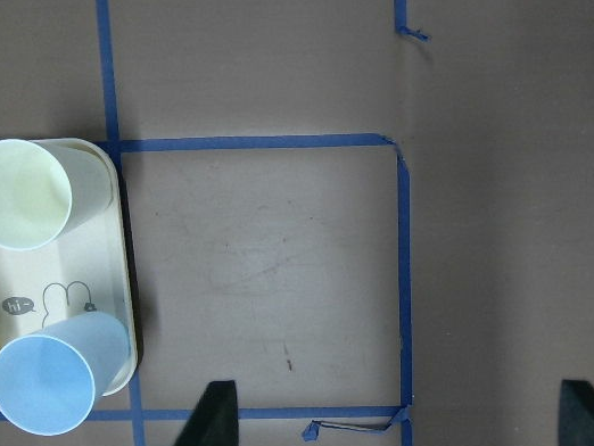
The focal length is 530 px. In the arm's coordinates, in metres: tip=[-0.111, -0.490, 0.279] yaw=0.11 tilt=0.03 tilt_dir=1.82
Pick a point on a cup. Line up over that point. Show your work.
Cup: pixel (55, 372)
Going straight down, the gripper lands at: (381, 241)
Offset right in the image ≈ -0.270 m
Offset up in the image ≈ -0.099 m
Image right, in the arm's axes = (cos(yaw), sin(yaw)) = (cos(0.11), sin(0.11)) = (0.994, 0.110)
Image up, in the arm's axes = (-sin(yaw), cos(yaw)) = (-0.110, 0.994)
Move = offset right × image right + offset up × image up = -0.270 × (0.994, 0.110) + (-0.099) × (-0.110, 0.994) = (-0.257, -0.128) m
Target = tip + move = (-0.111, -0.490) + (-0.257, -0.128) = (-0.368, -0.618) m
Distance to move = √((-0.257)² + (-0.128)²) = 0.287 m
Lined up before moving (within 0.02 m)? 0.287 ≥ 0.02, so no
